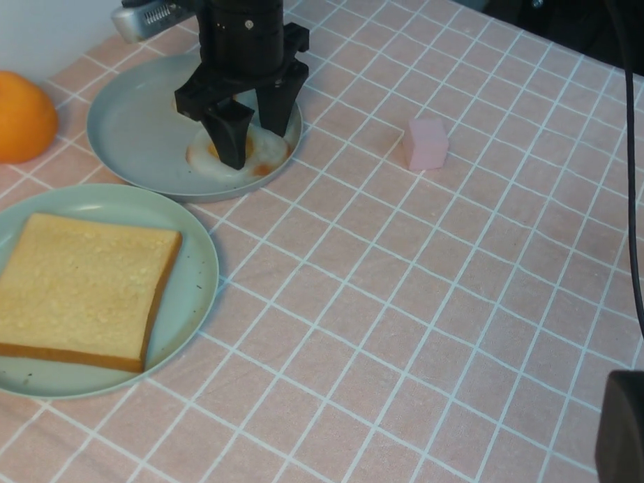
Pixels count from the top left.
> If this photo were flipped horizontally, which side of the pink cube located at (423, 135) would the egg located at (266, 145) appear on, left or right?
Right
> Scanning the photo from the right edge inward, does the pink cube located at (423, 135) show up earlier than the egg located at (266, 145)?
Yes
